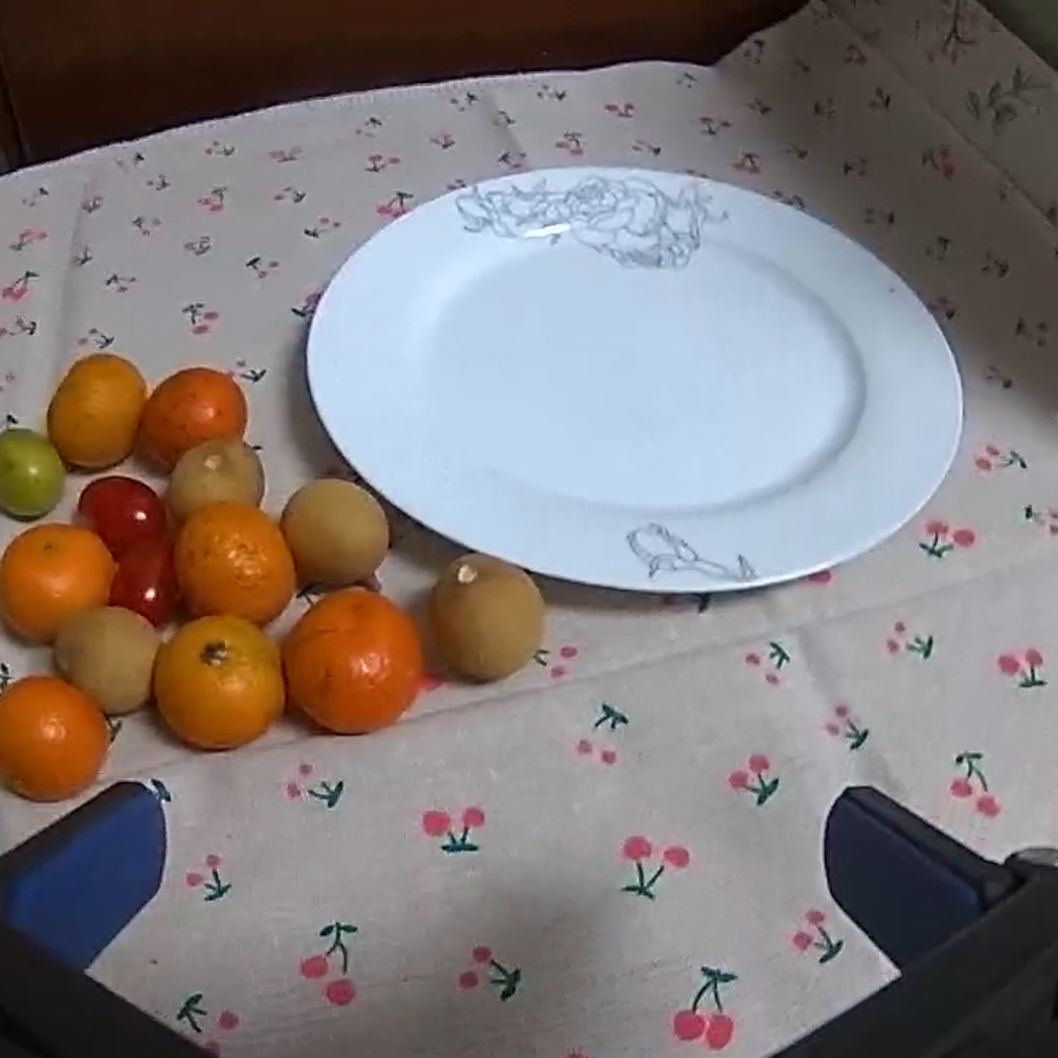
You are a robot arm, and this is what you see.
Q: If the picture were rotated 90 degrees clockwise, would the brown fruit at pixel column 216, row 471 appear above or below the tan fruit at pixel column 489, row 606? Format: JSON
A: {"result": "above"}
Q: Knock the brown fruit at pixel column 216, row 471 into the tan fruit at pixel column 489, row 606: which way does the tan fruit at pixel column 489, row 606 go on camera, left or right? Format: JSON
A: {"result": "right"}
